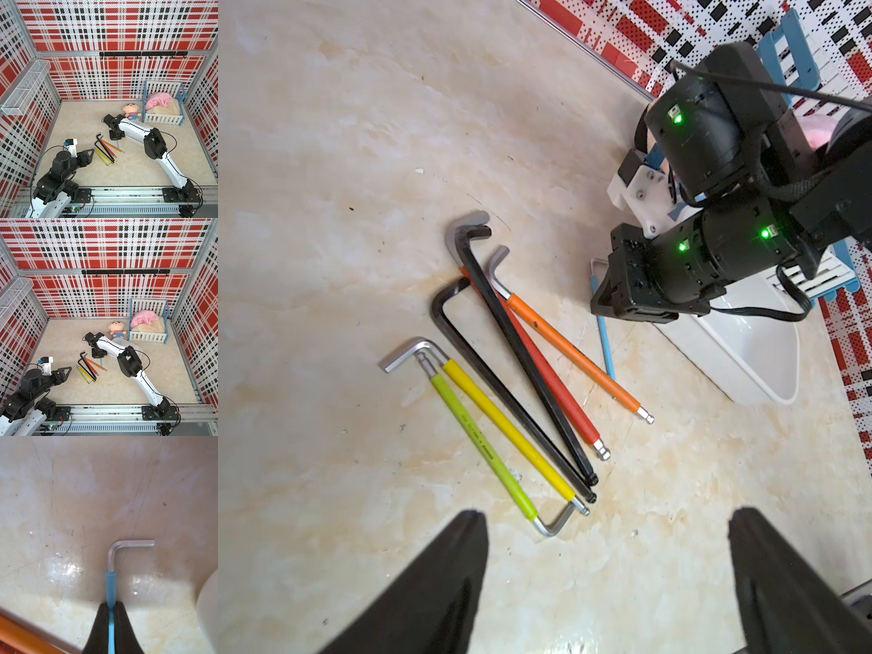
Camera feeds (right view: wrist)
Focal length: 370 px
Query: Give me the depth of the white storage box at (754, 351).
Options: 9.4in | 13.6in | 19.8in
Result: 19.8in
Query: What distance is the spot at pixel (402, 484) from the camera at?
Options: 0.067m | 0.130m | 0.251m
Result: 0.251m
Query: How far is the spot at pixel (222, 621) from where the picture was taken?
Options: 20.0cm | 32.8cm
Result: 20.0cm
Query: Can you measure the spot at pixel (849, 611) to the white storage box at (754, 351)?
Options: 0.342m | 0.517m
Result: 0.517m
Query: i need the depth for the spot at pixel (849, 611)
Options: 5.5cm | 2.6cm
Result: 5.5cm
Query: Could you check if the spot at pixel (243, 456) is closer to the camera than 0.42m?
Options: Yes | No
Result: Yes
